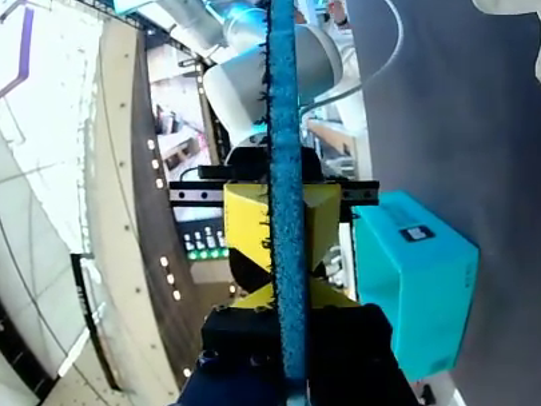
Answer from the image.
[INFO] 3D distance between the spot at (91, 154) and the spot at (118, 381) (millimetres): 4679
[INFO] proximity winner the spot at (118, 381) vs the spot at (275, 68): spot at (275, 68)
[INFO] the spot at (91, 154) depth estimate (millimetres): 4797
[INFO] the spot at (289, 91) camera depth (millimetres): 61
[INFO] point-to-point distance the spot at (143, 150)–the spot at (275, 68) (millimetres): 6771
[INFO] the spot at (143, 150)/the spot at (442, 314) farther from lens: spot at (143, 150)
[INFO] the spot at (481, 178) camera range (millimetres): 320
